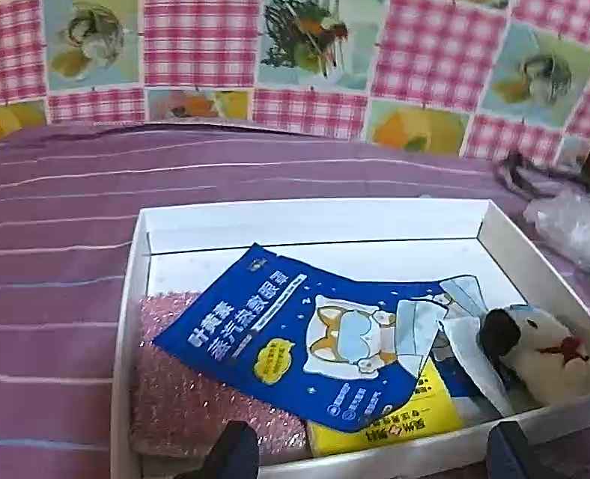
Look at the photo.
camera range to the yellow packet @ (382, 426) (metres) = 0.189
larger camera distance the pink bubble-wrap pouch @ (189, 400) or the white box @ (549, 278) = white box
how much farther the spot at pixel (400, 278) is than the blue eye-mask packet @ (286, 333) (metres) = 0.087
camera range to the spot at pixel (219, 407) (metres) = 0.199
straight-line distance the pink bubble-wrap pouch @ (189, 400) to the blue eye-mask packet @ (286, 333) (metres) = 0.060
camera-to-small plush dog @ (539, 355) distance (metres) = 0.213
